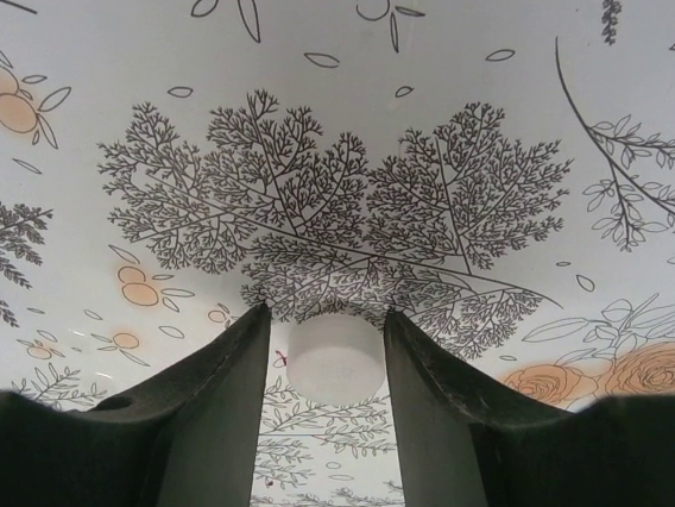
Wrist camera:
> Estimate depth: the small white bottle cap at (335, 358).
146 mm.
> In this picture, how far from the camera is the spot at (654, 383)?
168 mm.
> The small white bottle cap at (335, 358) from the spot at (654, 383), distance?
118 mm.
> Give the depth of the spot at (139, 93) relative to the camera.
106 mm.
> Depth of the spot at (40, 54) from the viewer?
101 mm.
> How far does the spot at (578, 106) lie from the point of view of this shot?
107 mm.
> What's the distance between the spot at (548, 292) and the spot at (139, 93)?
125 mm.
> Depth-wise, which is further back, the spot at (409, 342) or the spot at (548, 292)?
The spot at (548, 292).
